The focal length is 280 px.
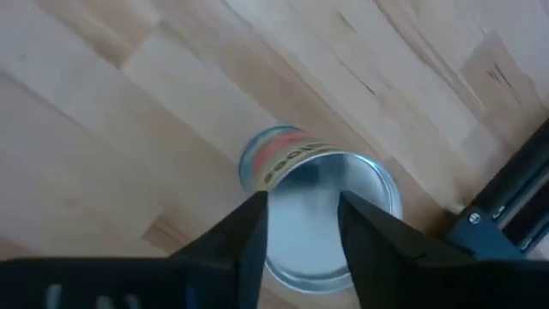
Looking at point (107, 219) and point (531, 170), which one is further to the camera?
point (531, 170)

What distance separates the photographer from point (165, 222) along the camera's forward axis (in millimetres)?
210

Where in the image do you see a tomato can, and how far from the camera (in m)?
[322, 214], 0.129 m

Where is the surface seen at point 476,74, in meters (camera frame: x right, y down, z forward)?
(0.173, -0.072, 0.240)

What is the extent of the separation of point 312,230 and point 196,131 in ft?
0.380

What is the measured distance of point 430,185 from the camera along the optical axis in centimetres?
25.4

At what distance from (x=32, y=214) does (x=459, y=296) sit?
24.5 cm

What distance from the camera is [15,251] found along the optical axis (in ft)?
0.629

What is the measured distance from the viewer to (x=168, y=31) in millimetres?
183

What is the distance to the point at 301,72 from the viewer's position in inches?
8.18

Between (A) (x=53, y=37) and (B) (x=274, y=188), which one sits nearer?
(B) (x=274, y=188)

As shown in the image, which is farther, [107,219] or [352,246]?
[107,219]

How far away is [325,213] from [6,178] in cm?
20.7

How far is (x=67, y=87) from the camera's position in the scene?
0.583 feet

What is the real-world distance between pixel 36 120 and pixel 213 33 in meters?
0.128

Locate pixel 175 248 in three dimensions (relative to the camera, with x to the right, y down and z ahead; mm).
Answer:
(-79, 71, 216)

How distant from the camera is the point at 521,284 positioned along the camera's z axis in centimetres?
3.5

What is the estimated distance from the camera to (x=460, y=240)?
0.243 meters
